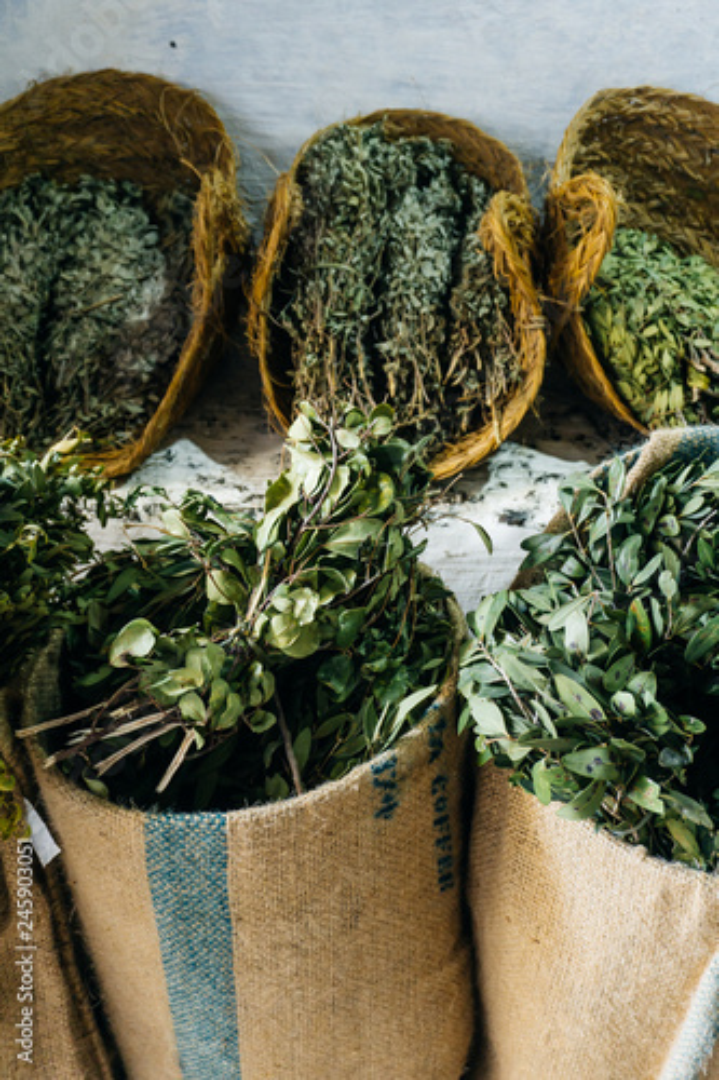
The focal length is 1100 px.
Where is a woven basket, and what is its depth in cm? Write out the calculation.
Location: (495, 238)
Endpoints: (258, 351), (530, 217)
Size in pixels = √((530 − 258)² + (351 − 217)²) = 303 px
Physical size ≈ 37.0 cm
Depth = focal length × physical size ÷ size in pixels = 1100 × 37.0 ÷ 303 = 134.3 cm
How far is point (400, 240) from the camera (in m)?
1.387
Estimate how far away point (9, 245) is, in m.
1.426
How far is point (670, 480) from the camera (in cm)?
102.6
